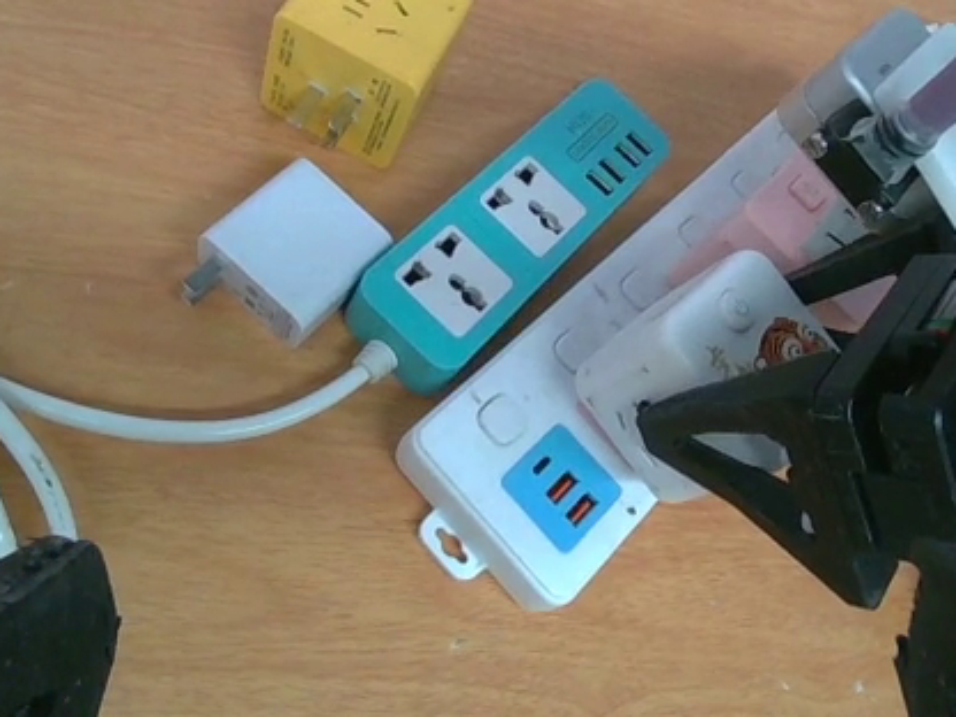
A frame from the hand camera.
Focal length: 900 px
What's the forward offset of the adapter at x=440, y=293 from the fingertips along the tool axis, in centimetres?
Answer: About 22.0 centimetres
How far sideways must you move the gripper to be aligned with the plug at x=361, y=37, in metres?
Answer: 0.054 metres left
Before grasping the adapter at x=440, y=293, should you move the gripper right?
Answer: No
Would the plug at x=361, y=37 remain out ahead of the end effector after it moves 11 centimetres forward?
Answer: Yes
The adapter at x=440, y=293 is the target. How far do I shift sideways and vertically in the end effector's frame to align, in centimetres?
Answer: 2.4 centimetres left and 7.7 centimetres down
